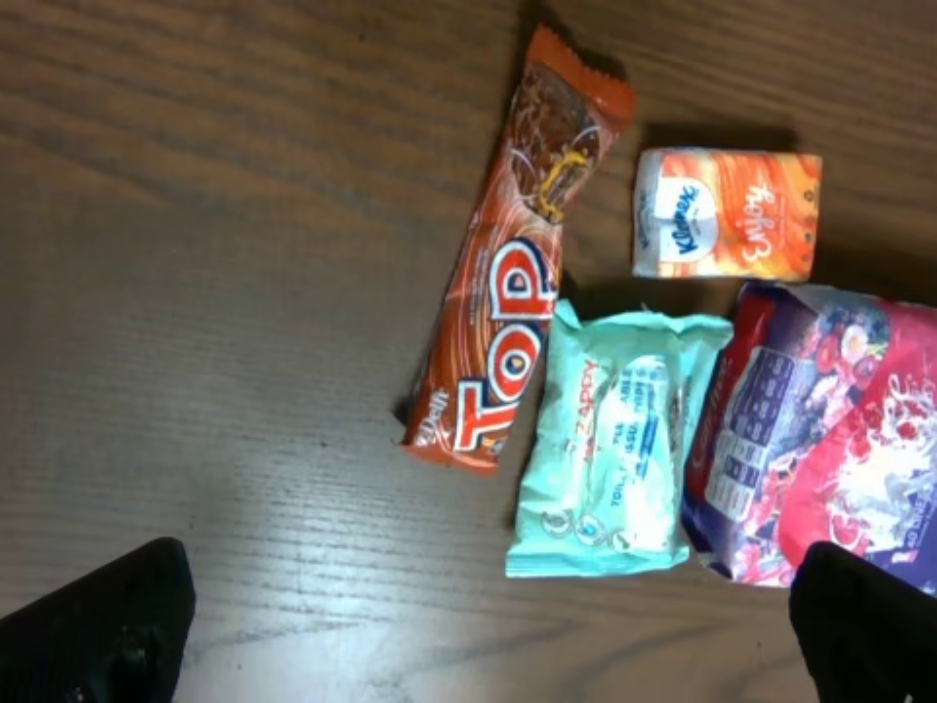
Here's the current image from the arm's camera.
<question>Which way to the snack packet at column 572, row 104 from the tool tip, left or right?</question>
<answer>Right.</answer>
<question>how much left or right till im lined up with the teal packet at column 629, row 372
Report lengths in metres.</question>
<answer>Right: 0.058 m.</answer>
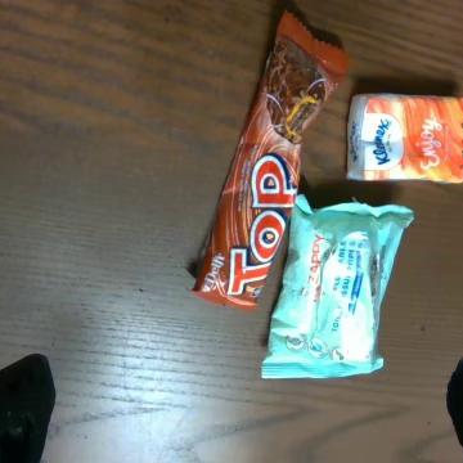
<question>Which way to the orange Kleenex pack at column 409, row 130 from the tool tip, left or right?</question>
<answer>Right.</answer>
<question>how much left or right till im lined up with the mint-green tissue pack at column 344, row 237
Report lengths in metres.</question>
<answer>Right: 0.059 m.</answer>
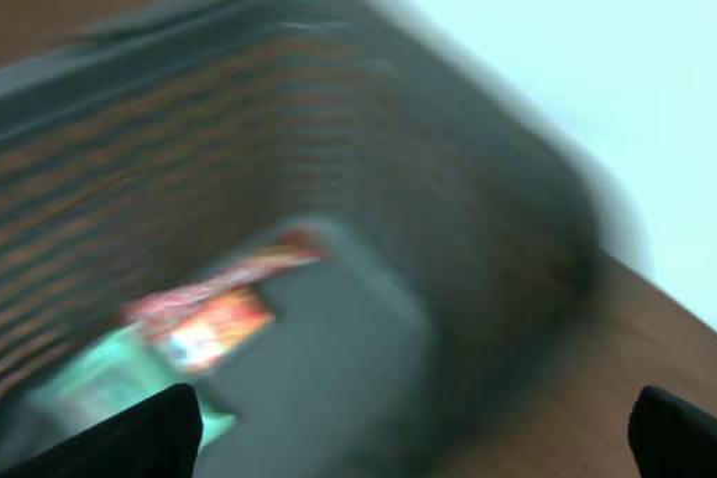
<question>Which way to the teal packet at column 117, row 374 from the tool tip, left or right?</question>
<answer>Left.</answer>
